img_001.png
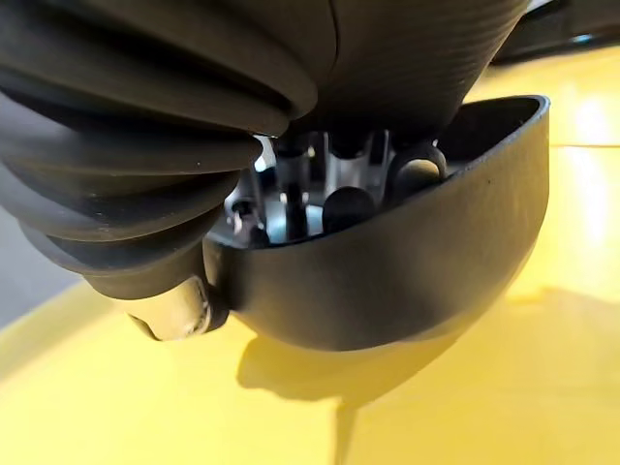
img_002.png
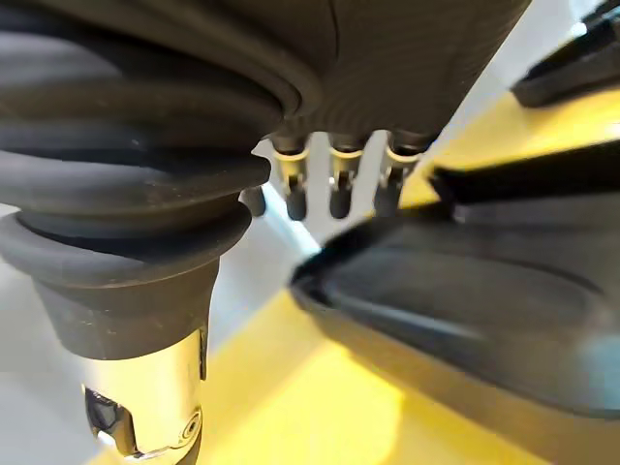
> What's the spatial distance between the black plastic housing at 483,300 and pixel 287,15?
0.148 meters
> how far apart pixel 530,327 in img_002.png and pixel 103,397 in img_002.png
0.163 meters
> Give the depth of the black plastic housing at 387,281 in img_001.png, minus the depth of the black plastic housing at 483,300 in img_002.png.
-0.070 meters
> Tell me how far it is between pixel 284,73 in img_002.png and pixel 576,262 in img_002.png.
0.165 meters
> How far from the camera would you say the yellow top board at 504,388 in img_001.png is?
0.089 meters
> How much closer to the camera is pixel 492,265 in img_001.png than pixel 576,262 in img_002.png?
0.057 meters
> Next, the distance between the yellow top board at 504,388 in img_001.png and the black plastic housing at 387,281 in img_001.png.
0.055 meters
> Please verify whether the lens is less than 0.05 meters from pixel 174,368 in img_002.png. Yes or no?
no
